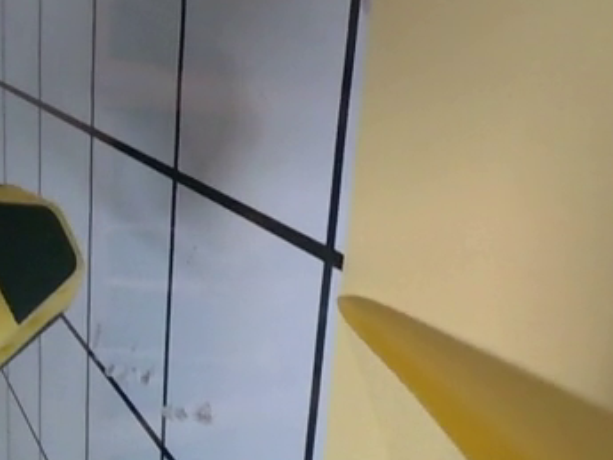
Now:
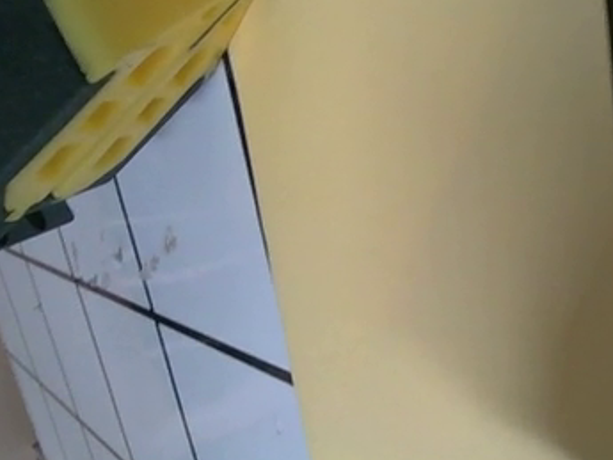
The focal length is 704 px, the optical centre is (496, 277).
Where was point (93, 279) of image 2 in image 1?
[108, 366]
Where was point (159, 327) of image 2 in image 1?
[163, 459]
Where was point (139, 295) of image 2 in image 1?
[153, 420]
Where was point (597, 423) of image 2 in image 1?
out of view
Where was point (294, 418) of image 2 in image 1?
out of view
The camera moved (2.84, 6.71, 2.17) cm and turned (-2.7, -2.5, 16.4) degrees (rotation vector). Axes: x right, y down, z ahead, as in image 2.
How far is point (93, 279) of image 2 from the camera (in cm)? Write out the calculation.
Same point in image 1: (108, 366)
Lens distortion: small
Corrected for the turn = (108, 366) rotated by (2.7, 2.5, -16.4) degrees = (184, 430)
Parallax in y = 430 - 279 = 151 px
Pixels from centre = 430 - 277 = 153 px
Depth = (focal length × move down - pixels from centre × move ahead) / parallax = (704 × 6.71 - 153 × 2.17) / 151 = (4723.84 - 332.01) / 151 = 4391.83 / 151 = 29.1 cm
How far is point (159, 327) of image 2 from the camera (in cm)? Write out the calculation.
Same point in image 1: (163, 459)
Lens distortion: small
Corrected for the turn = (163, 459) rotated by (2.7, 2.5, -16.4) degrees = (261, 501)
Parallax in y = 501 - 327 = 174 px
Pixels from centre = 501 - 277 = 224 px
Depth = (focal length × move down - pixels from centre × move ahead) / parallax = (704 × 6.71 - 224 × 2.17) / 174 = (4723.84 - 486.08) / 174 = 4237.76 / 174 = 24.4 cm
